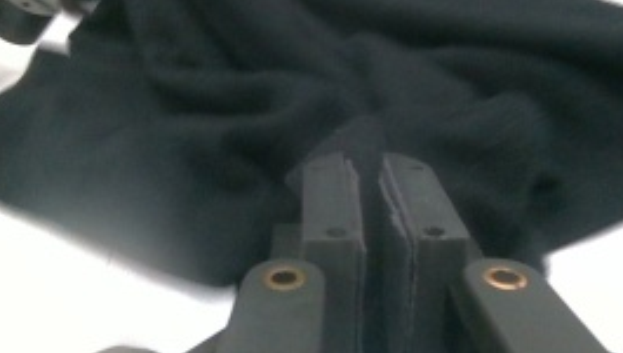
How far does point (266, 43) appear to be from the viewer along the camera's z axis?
0.195 metres

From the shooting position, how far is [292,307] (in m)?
0.065

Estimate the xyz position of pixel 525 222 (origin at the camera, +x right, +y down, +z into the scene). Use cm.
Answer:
(6.4, 1.4, 15.1)

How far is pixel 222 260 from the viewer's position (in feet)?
0.510

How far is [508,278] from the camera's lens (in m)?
0.073

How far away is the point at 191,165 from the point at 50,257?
2.27 inches

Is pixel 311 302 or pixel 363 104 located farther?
pixel 363 104

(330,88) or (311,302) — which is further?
(330,88)

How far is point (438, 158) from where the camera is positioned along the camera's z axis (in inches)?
6.30

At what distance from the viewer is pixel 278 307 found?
0.214 feet

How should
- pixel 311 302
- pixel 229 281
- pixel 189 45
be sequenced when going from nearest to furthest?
pixel 311 302 → pixel 229 281 → pixel 189 45

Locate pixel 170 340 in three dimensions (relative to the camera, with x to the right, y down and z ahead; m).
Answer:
(-0.042, 0.049, 0.153)

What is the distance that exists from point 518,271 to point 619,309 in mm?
103

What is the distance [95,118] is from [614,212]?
18.5cm

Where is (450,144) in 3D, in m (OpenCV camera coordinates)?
(0.044, -0.010, 0.161)

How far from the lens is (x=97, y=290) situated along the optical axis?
165 mm

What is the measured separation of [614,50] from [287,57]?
4.59 inches

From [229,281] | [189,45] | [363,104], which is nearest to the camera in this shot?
[229,281]

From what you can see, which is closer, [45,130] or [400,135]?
[400,135]

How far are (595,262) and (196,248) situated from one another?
12.6 cm

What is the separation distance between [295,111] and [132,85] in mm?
72

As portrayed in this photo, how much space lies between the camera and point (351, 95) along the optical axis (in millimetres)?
180

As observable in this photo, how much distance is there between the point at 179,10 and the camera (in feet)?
0.690
